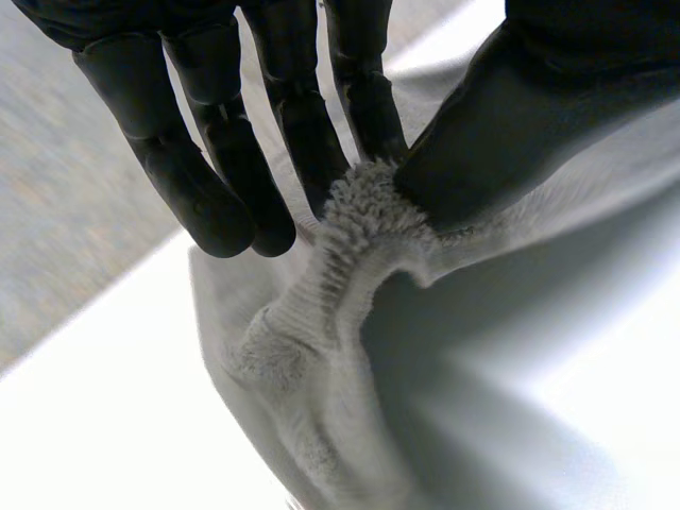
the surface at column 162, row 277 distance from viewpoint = 0.480m.
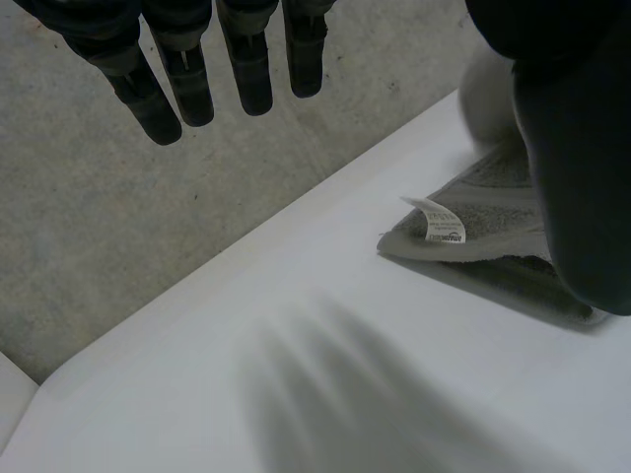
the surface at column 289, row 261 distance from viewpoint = 0.440m.
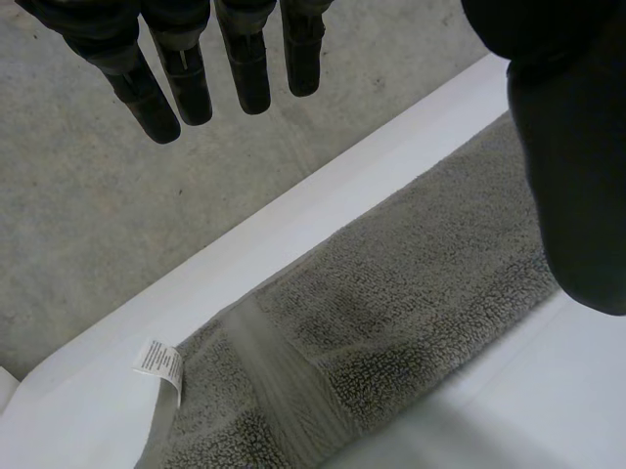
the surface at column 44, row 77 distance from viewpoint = 0.528m.
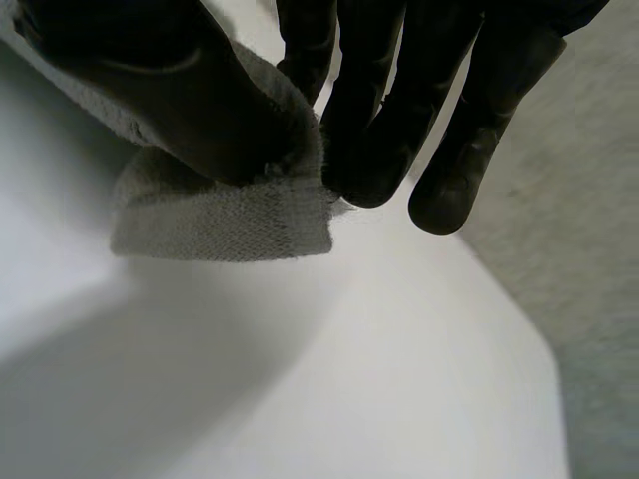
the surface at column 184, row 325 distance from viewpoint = 0.210m.
